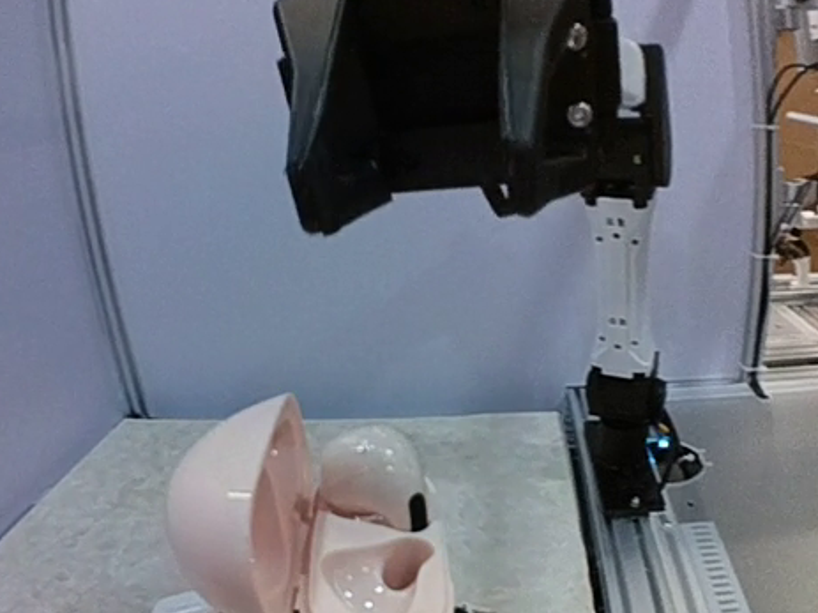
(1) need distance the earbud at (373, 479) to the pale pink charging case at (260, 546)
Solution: About 0.025 m.
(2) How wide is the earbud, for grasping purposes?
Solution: About 0.016 m.
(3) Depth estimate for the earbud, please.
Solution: About 0.092 m.
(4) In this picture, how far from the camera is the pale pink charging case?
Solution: About 0.072 m.
